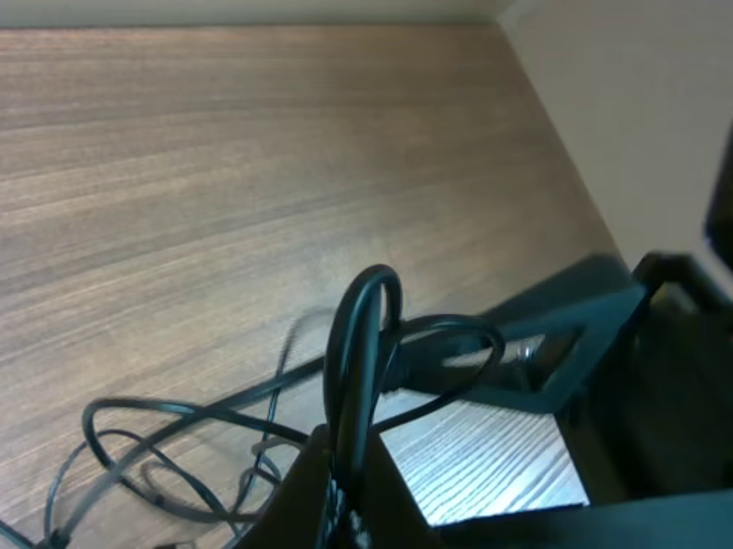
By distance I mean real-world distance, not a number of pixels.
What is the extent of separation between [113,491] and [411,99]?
1.903ft

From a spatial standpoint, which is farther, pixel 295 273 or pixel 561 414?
pixel 295 273

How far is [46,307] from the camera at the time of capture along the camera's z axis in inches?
14.81

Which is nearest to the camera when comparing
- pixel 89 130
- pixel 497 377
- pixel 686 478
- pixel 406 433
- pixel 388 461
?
pixel 388 461

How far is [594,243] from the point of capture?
829 mm

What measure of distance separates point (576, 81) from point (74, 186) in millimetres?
782

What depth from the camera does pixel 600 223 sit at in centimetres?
86.0

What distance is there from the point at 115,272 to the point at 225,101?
0.224 meters

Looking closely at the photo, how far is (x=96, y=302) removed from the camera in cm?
39.7

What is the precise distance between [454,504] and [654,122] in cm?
64.6

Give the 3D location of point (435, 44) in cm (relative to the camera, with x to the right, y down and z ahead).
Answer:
(10.6, -35.4, 76.4)

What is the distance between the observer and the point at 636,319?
0.501ft

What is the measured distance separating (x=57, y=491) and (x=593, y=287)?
380mm

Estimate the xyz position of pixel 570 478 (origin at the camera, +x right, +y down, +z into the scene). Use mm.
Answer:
(257, 258, 630)

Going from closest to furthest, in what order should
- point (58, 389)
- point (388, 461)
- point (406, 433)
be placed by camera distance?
point (388, 461)
point (58, 389)
point (406, 433)

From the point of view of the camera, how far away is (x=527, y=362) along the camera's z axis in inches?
6.98

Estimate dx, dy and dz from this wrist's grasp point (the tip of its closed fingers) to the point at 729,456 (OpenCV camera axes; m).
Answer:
(0.092, 0.010, 0.026)

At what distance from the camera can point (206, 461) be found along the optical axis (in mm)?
405

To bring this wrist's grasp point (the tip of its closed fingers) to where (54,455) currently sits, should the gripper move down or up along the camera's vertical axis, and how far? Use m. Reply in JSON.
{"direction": "down", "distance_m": 0.098}

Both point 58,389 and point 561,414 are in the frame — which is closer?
point 561,414

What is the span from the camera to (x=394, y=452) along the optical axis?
50.4cm

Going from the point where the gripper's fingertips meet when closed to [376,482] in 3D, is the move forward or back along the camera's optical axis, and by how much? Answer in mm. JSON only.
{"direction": "back", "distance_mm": 26}

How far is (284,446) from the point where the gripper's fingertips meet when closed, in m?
0.377

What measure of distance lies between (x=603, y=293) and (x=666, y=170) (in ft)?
2.510

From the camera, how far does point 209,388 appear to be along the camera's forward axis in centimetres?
42.5

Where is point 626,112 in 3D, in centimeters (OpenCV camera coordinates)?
(41.5, -26.0, 80.0)

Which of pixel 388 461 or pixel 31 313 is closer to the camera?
pixel 388 461
